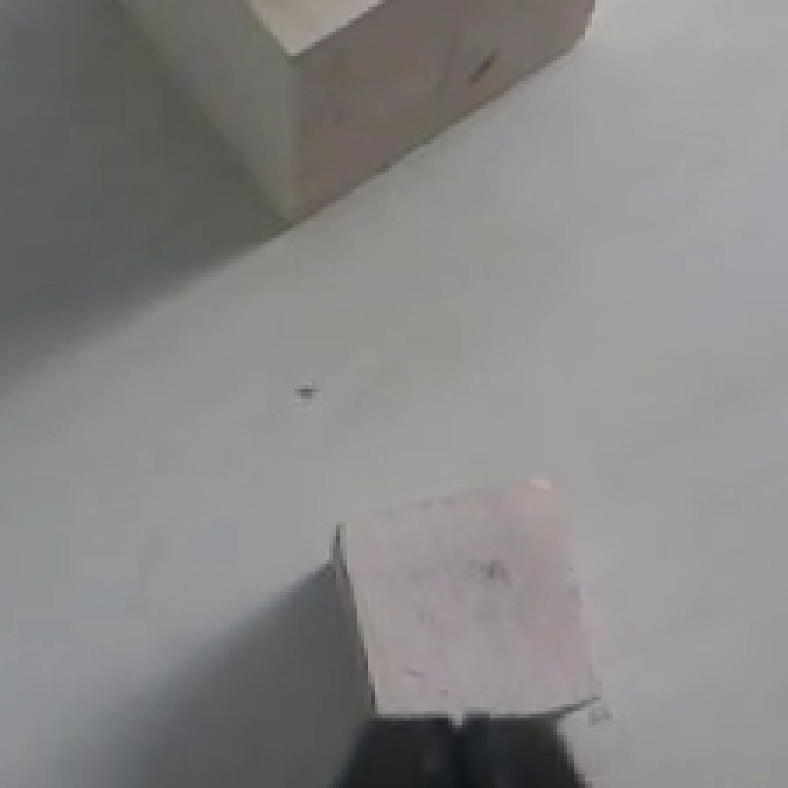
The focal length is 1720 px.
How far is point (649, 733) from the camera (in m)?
0.33
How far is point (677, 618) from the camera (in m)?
0.34
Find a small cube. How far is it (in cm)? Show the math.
Position in the image: (471, 604)
Endpoints: (356, 637), (578, 589)
Apparent span = √((578 − 356)² + (637 − 589)²) = 227 px
Physical span ≈ 4.0 cm
Depth = focal length × physical span / apparent span = 1720 × 4.0 / 227 = 30.3 cm
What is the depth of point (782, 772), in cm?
33.4
